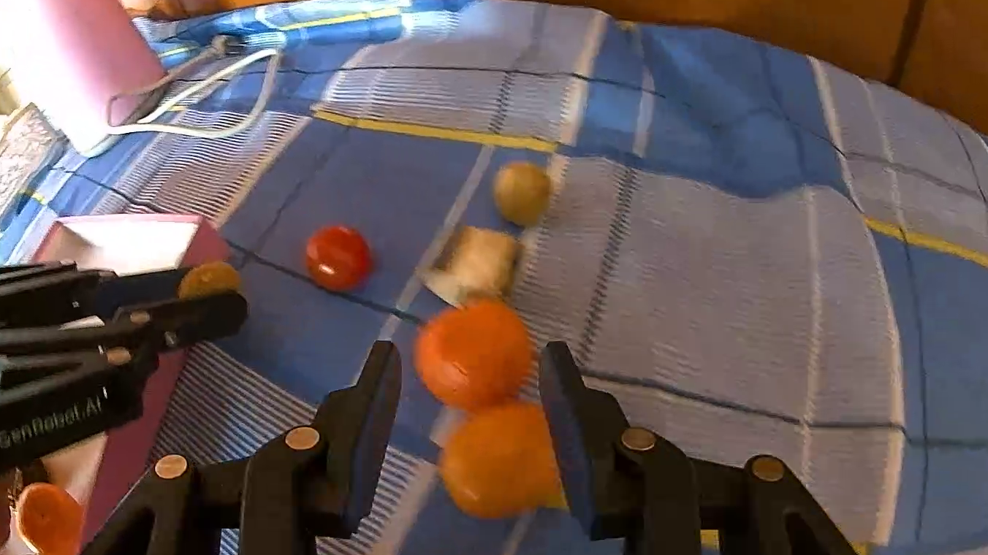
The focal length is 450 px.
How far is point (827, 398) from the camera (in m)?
0.119
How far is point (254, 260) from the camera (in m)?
0.217
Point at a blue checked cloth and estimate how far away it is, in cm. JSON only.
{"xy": [780, 255], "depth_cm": 16.0}
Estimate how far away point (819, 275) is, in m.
0.146
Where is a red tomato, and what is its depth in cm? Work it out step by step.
Location: (338, 255)
Endpoints: (332, 227), (344, 290)
Span in pixels = sqrt((344 - 332)^2 + (290 - 227)^2) = 64 px
True span: about 2.8 cm
Depth = focal length * true span / span in pixels = 450 * 2.8 / 64 = 19.7 cm
